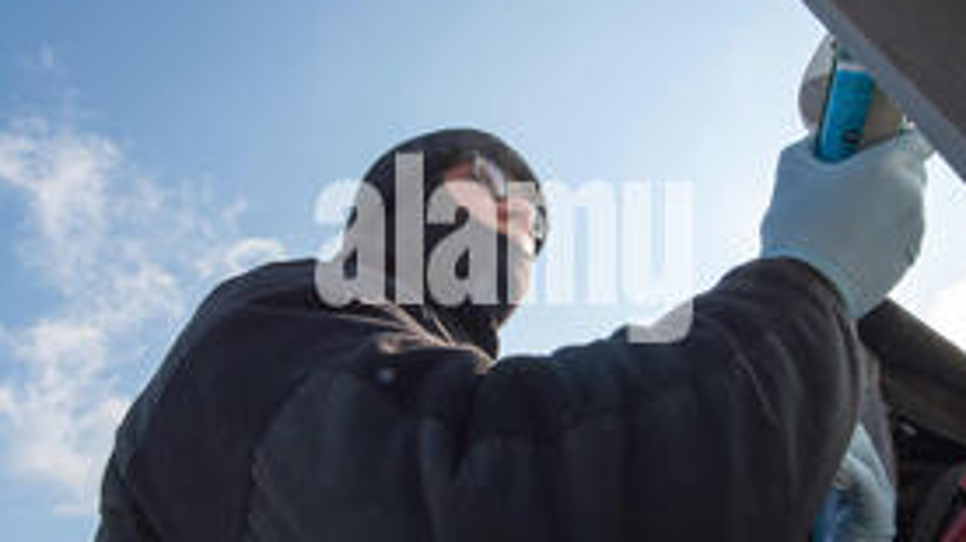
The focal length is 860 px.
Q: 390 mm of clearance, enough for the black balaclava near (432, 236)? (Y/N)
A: Y
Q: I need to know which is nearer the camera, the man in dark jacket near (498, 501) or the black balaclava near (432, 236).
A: man in dark jacket
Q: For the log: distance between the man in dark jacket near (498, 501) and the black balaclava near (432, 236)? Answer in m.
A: 0.566
